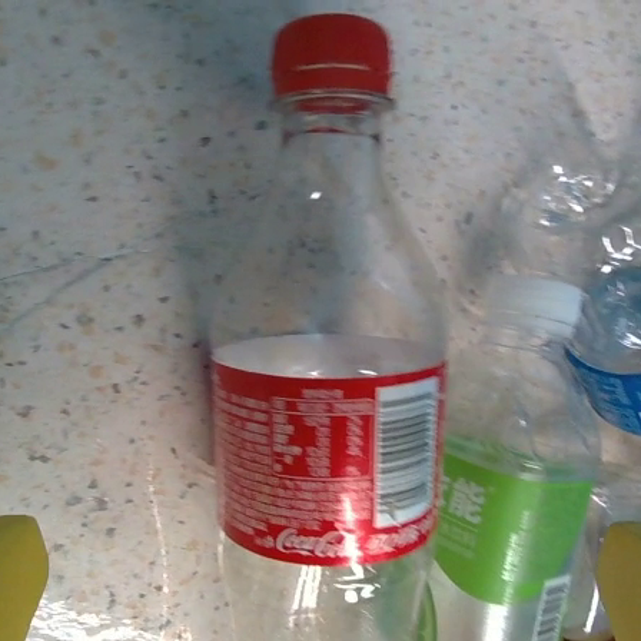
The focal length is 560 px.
Operator: Could you check whether the gripper is right or left of the green-labelled bottle @ (505, 544) in this image?
Robot: Left
Operator: Direction check: does moving the green-labelled bottle @ (505, 544) to the red-capped bottle @ (334, 429) mean going left or right in the image?
Robot: Left
Operator: To be placed on the green-labelled bottle @ (505, 544), does the red-capped bottle @ (334, 429) have to go down or up in the frame?
Robot: Down
Operator: Is advancing the gripper 0.026 m enough to take its fingertips past the green-labelled bottle @ (505, 544)? Return a boolean.
Robot: False
